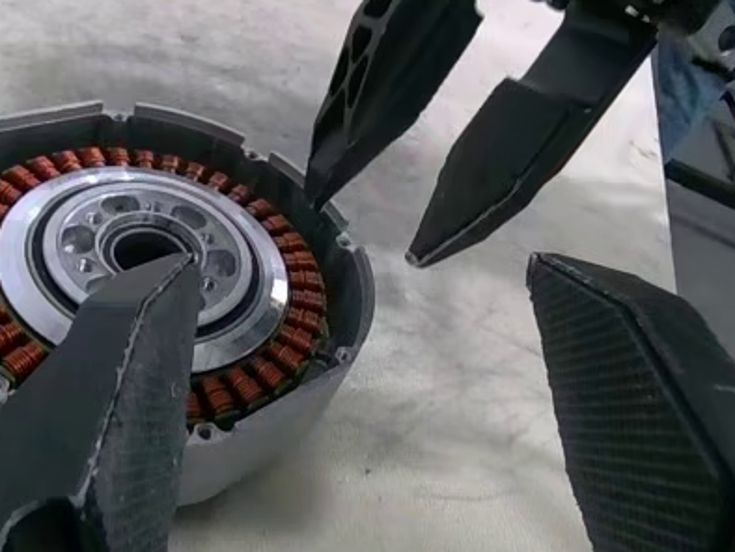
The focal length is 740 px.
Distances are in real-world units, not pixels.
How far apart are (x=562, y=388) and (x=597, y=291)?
19 millimetres

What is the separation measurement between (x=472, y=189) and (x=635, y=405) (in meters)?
0.098

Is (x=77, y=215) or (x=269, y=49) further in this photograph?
(x=269, y=49)

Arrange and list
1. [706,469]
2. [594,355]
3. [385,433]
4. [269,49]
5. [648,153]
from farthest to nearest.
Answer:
[648,153], [269,49], [385,433], [594,355], [706,469]

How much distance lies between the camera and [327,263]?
0.167 meters

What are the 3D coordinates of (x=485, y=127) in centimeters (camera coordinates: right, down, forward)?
(2.7, -3.4, 16.8)

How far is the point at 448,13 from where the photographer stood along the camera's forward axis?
0.143 meters

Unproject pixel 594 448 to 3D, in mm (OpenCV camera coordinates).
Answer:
(25, 19, 88)

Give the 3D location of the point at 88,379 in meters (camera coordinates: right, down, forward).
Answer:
(-0.026, 0.010, 0.067)

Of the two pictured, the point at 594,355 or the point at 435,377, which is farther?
the point at 435,377

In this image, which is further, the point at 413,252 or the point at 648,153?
the point at 648,153

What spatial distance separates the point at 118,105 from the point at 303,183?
79 millimetres

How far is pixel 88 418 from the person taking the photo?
0.207 feet

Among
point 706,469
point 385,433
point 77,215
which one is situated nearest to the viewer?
point 706,469

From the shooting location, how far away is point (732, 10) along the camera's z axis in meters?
0.156

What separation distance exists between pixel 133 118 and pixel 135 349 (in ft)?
0.364

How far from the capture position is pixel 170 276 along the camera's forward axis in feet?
0.333

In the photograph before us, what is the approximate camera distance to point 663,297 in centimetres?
8.3

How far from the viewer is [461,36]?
147mm

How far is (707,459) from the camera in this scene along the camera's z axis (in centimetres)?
6.5

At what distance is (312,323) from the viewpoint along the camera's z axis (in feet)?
0.487

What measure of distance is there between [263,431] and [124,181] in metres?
0.062

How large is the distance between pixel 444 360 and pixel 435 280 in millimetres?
29
